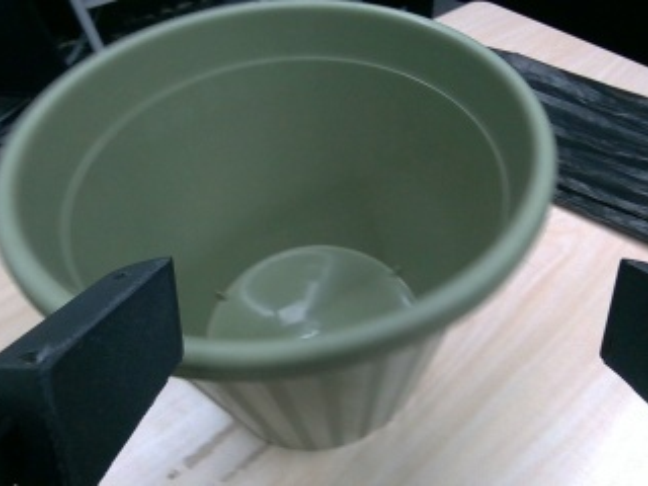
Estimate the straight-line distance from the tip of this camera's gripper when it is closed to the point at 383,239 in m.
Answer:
0.221

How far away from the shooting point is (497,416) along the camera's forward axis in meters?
0.291

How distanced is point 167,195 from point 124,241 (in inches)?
1.73

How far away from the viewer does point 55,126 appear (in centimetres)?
20.7

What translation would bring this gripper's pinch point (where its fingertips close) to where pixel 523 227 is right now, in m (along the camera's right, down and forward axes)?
(0.050, -0.013, 0.031)

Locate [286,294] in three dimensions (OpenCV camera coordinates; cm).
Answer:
(-2.8, 4.0, 34.1)

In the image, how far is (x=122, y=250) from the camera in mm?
242

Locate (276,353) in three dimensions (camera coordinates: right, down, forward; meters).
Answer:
(-0.013, 0.031, 0.125)

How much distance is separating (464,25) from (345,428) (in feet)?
1.976

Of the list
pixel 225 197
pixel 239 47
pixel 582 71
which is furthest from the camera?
pixel 582 71

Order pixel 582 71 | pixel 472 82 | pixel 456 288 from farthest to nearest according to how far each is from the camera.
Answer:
pixel 582 71
pixel 472 82
pixel 456 288

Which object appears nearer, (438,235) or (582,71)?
(438,235)

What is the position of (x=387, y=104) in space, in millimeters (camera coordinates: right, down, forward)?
(40, -86, 270)

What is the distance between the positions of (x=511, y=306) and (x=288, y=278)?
0.178 meters

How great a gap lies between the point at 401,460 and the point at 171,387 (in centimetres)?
16.8

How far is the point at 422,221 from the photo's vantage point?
29.1cm

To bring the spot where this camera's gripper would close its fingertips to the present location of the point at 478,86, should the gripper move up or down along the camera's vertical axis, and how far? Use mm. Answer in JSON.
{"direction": "up", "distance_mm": 86}

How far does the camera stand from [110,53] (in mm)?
230

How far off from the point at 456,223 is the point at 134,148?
18.8cm

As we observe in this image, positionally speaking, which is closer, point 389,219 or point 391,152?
point 391,152

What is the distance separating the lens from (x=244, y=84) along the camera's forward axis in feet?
0.904

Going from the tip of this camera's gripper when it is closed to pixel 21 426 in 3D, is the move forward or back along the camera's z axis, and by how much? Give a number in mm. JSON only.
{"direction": "back", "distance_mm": 55}

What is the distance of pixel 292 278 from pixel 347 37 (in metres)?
0.178

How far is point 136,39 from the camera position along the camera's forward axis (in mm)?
238

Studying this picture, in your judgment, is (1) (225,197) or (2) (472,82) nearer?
(2) (472,82)

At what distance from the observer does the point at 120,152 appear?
24.5cm

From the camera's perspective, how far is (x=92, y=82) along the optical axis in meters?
0.223
